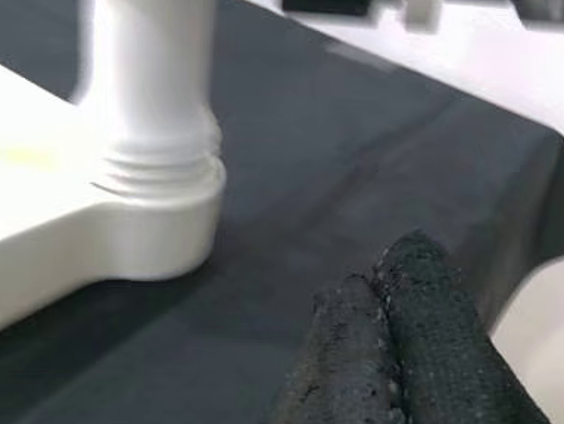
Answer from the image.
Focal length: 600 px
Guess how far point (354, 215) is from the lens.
29 cm

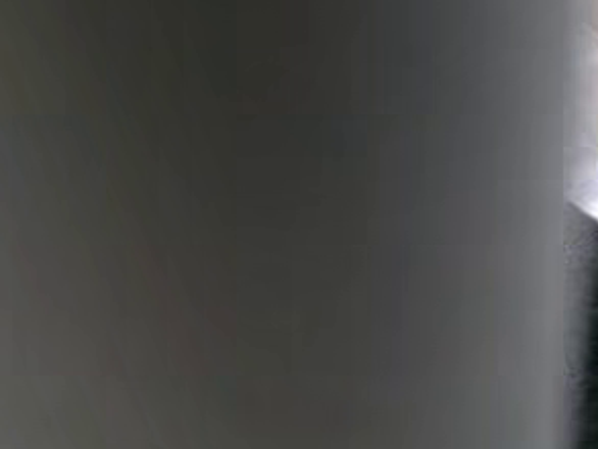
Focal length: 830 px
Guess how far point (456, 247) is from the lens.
6 cm

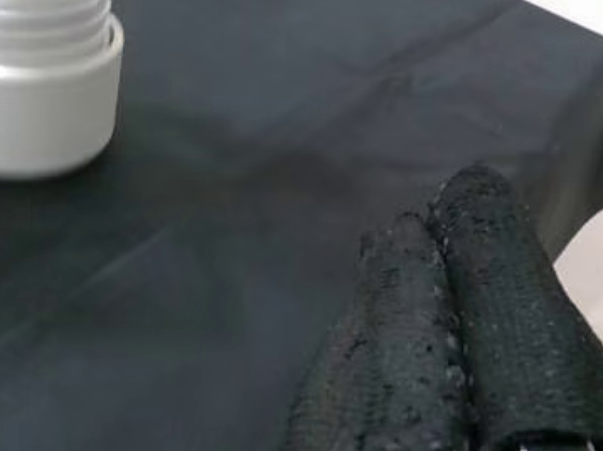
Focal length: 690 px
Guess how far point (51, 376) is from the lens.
18 cm

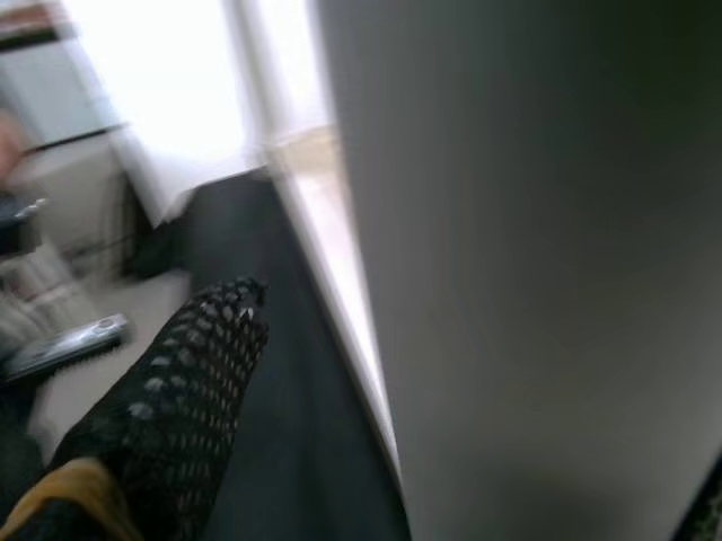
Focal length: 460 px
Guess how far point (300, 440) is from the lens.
23 cm

